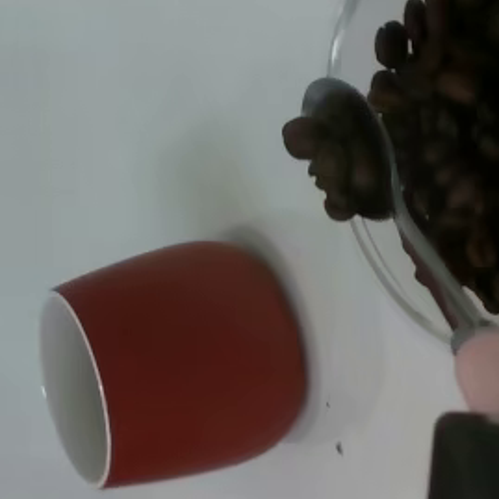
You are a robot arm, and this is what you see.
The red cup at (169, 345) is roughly 11.0 centimeters across.
